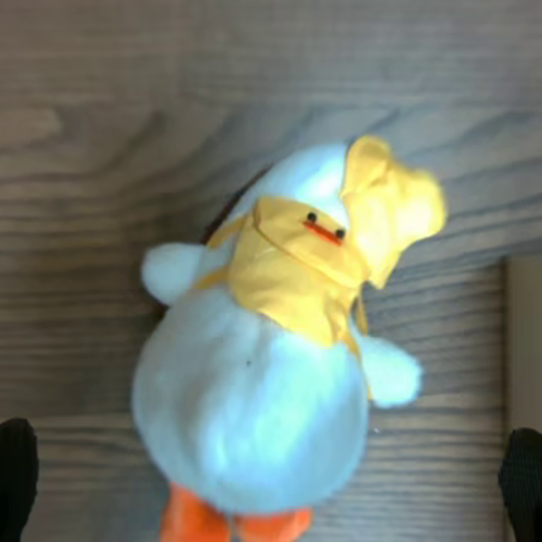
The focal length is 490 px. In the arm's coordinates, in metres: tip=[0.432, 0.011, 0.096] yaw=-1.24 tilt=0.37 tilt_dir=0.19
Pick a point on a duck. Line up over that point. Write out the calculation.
Duck: pixel (265, 374)
Where the gripper would land: (263, 389)
Gap right in the picture: about 0.000 m
Gap up in the picture: about 0.003 m
Picture right, in the arm's axes = (cos(yaw), sin(yaw)) = (cos(-1.24), sin(-1.24)) = (0.325, -0.946)
Picture up, in the arm's axes = (-sin(yaw), cos(yaw)) = (0.946, 0.325)
Move = gap right * picture right + gap up * picture up = 0.000 * (0.325, -0.946) + 0.003 * (0.946, 0.325) = (0.003, 0.001) m
Target = tip + move = (0.432, 0.011) + (0.003, 0.001) = (0.435, 0.012) m
Length of the move = sqrt(0.003^2 + 0.001^2) = 0.003 m
Lined up to begin with (within 0.02 m)? 0.003 < 0.02, so yes
